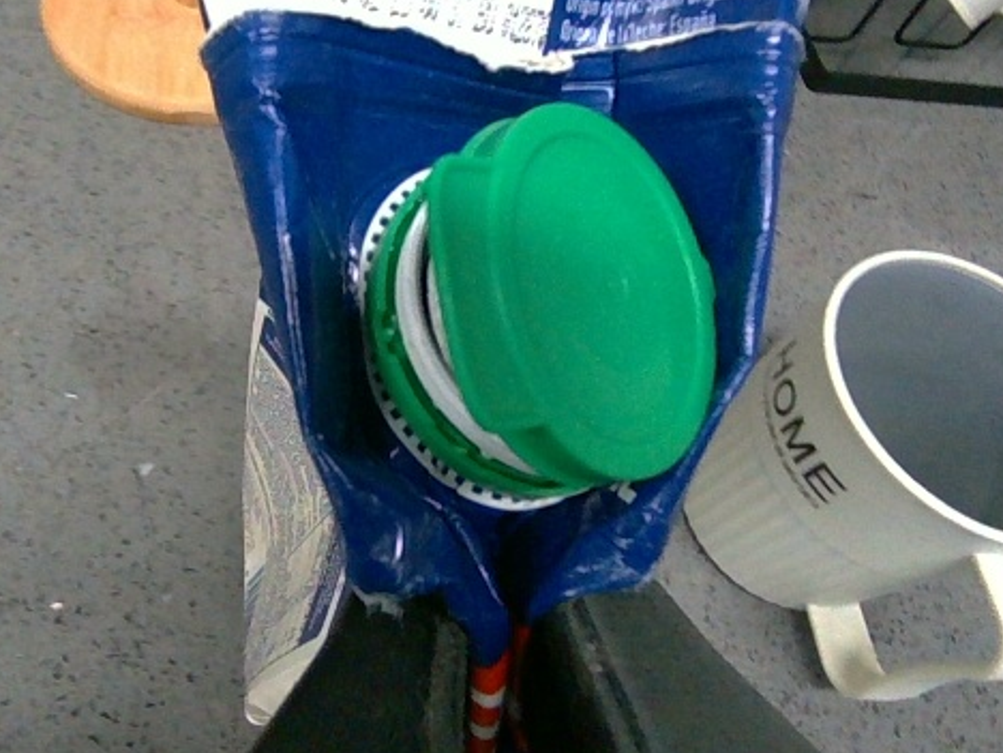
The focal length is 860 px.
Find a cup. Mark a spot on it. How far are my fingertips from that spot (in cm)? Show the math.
Where the fingertips would meet: at (471, 488), depth ~ 10.2 cm
Cup: at (798, 498), depth ~ 22.8 cm
Forward = object depth - fingertip depth = 22.8 - 10.2 = 12.6 cm
Right of the fingertips ~ 9.9 cm
Down from the fingertips ~ 3.0 cm
Straight-line distance = sqrt(forward**2 + right**2 + down**2) = sqrt(12.6**2 + 9.9**2 + 3.0**2) = 16.3 cm
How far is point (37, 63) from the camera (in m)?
0.350
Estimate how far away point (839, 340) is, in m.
0.251
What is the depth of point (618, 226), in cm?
7.2
